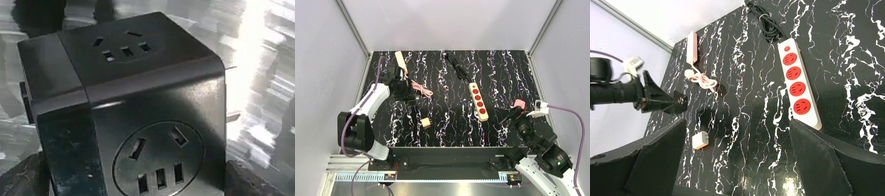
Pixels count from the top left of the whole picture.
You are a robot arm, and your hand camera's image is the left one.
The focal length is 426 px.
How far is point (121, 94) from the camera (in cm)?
12.0
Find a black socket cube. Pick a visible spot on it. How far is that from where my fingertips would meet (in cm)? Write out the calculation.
Where the fingertips would meet: pixel (138, 166), depth ≈ 14.9 cm
Black socket cube: pixel (122, 124), depth ≈ 12.3 cm
Ahead = object depth − fingertip depth = 12.3 − 14.9 = -2.6 cm
Right of the fingertips ≈ -0.4 cm
Down from the fingertips ≈ -1.6 cm
Total distance = √(ahead² + right² + down²) = √((-2.6)² + (-0.4)² + (-1.6)²) = 3.1 cm
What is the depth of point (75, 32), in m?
0.15
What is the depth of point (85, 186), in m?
0.13
